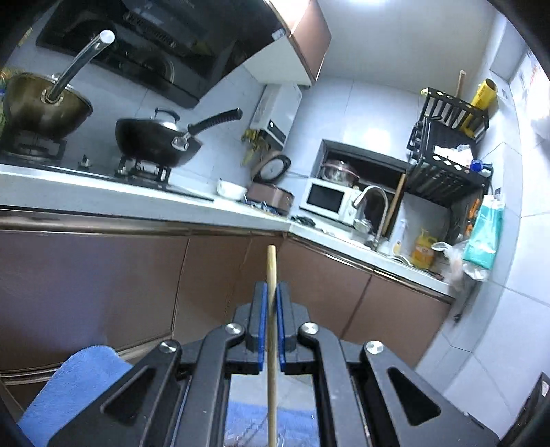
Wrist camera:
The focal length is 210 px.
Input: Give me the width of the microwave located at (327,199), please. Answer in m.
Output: approximately 0.252 meters
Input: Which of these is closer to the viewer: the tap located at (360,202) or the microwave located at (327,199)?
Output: the tap
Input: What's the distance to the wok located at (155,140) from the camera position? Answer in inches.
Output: approximately 18.6 inches
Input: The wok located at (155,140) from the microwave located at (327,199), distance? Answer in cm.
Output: approximately 120.1 centimeters
